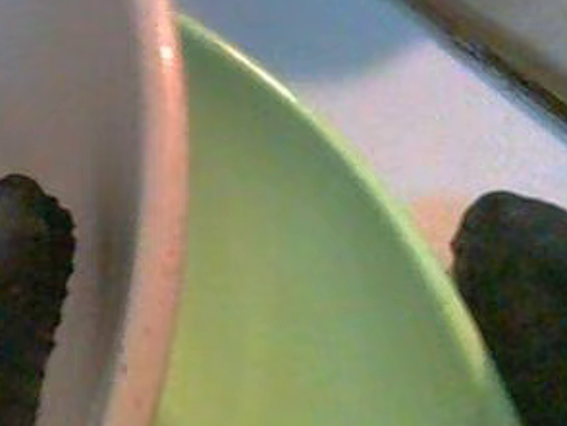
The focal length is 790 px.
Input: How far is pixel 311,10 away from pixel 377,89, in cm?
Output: 2.7 centimeters.
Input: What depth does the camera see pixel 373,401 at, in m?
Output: 0.099 meters.
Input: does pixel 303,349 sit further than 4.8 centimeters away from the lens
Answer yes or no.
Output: Yes.
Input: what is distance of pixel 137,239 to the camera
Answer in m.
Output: 0.062 meters.
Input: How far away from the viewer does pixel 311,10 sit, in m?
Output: 0.159 meters.
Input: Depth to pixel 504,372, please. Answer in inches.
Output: 3.6 inches.
